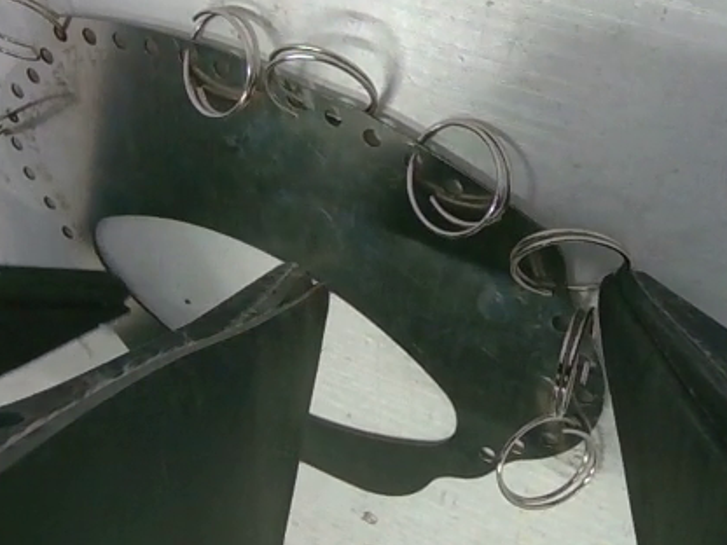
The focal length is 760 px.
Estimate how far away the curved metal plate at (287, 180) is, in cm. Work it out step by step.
Physical span ~ 14.6 cm
Opposite edges: (52, 61), (525, 421)
Apparent span = sqrt((525 - 52)**2 + (421 - 61)**2) = 594 px
Distance from the camera = focal length * physical span / apparent span = 760 * 14.6 / 594 = 18.7 cm
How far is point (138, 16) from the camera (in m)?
0.17
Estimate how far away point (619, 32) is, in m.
0.13
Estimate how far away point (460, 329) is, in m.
0.17
